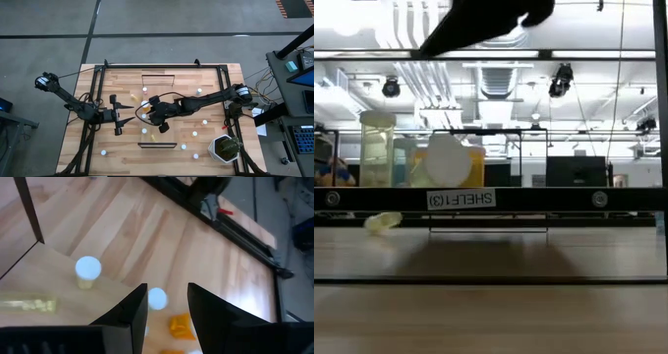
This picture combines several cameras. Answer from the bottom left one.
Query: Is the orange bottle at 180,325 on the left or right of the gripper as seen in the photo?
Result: right
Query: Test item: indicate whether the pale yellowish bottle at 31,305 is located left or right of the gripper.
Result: left
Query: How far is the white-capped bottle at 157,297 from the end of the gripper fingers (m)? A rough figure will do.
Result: approximately 0.09 meters
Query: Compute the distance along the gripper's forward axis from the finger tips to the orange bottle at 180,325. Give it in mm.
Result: approximately 95 millimeters
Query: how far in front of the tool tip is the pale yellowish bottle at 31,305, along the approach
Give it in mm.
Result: approximately 61 millimeters
